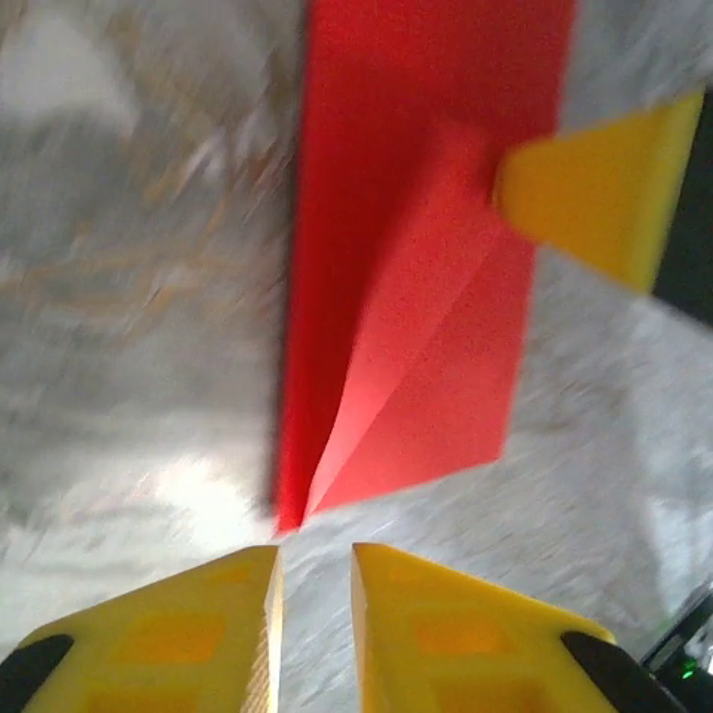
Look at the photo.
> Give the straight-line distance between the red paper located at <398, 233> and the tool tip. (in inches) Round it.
Distance is 3 inches.
